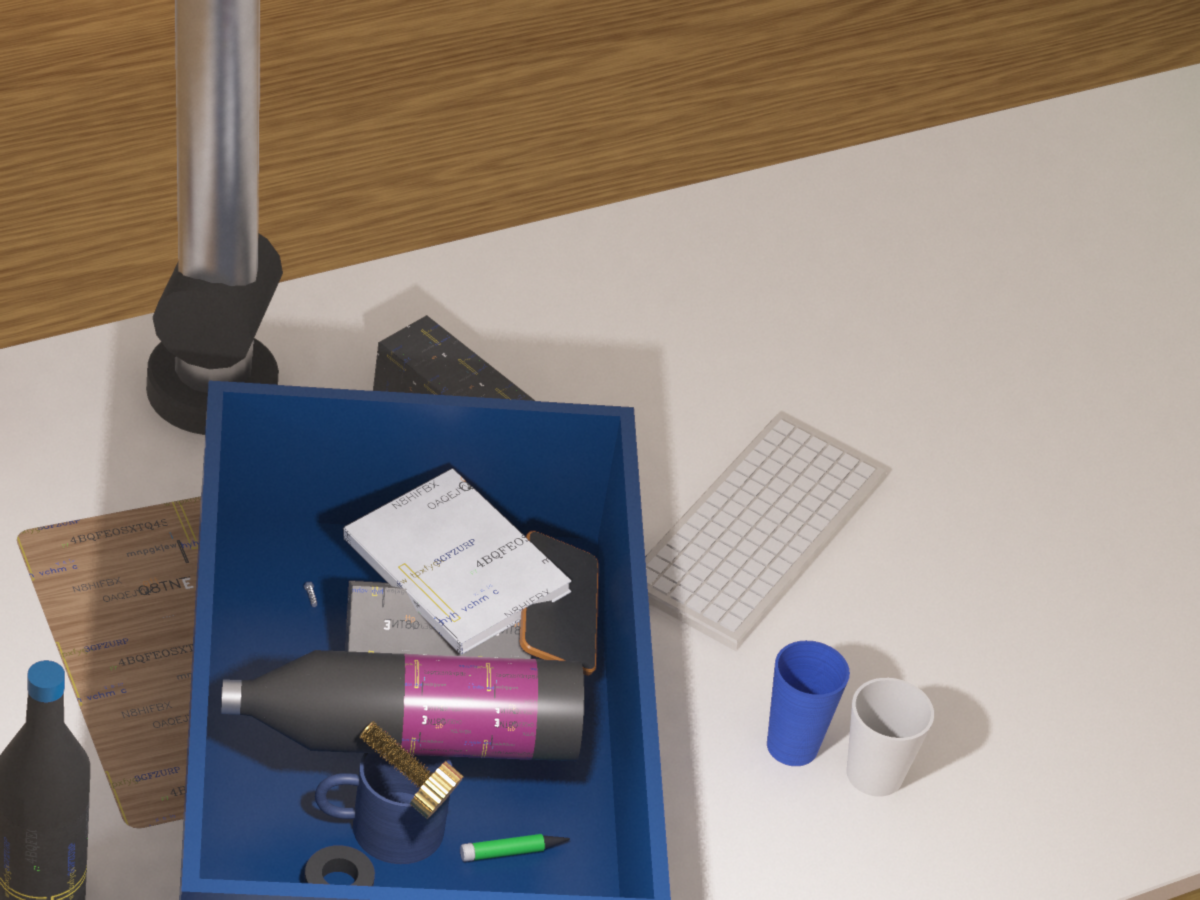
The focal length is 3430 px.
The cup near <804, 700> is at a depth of 3.1 metres.
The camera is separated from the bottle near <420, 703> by 2.9 metres.
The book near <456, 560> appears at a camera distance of 3.1 metres.
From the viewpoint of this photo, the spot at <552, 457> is 3.3 metres away.
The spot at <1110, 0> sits 5.3 metres from the camera.
